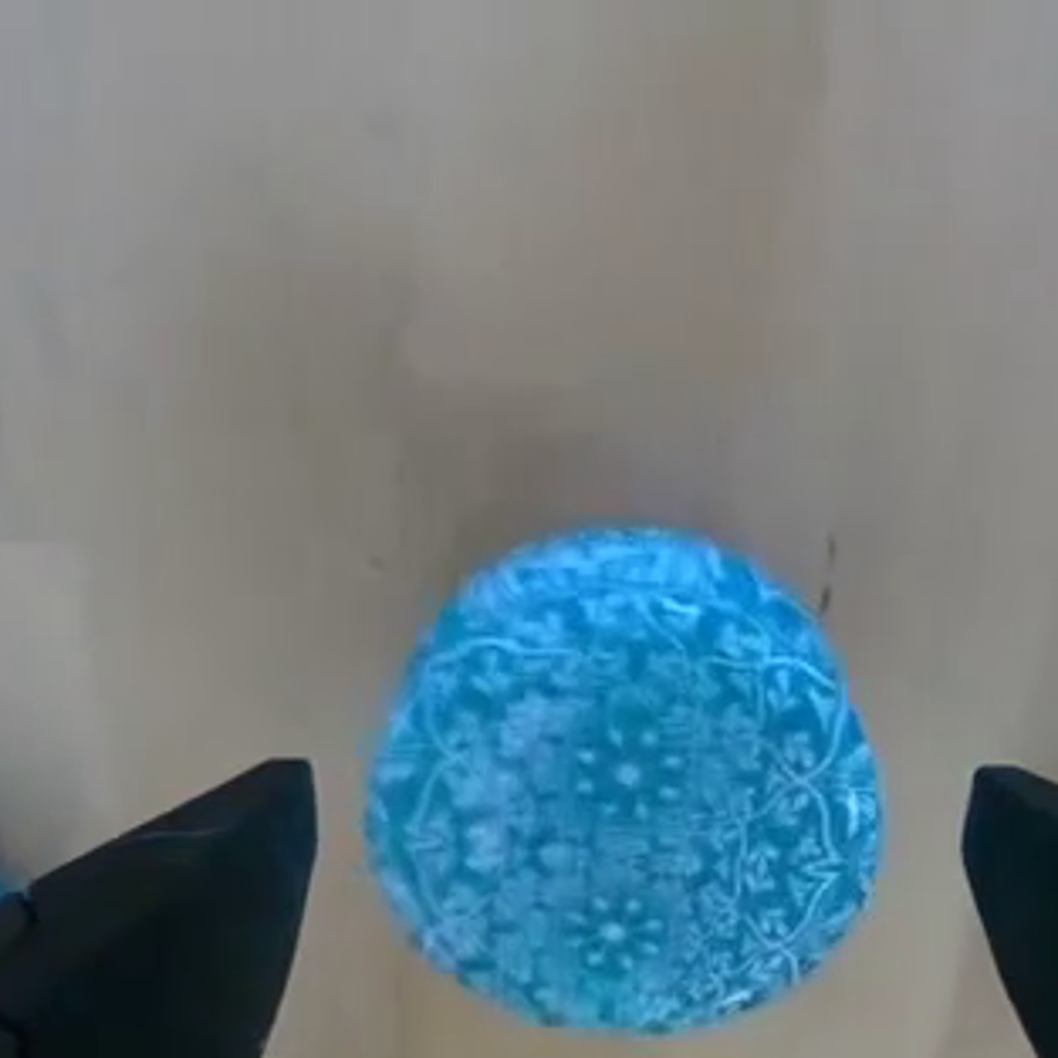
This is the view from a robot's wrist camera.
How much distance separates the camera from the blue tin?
10.8 centimeters.
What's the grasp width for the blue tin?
5.3 centimeters wide.
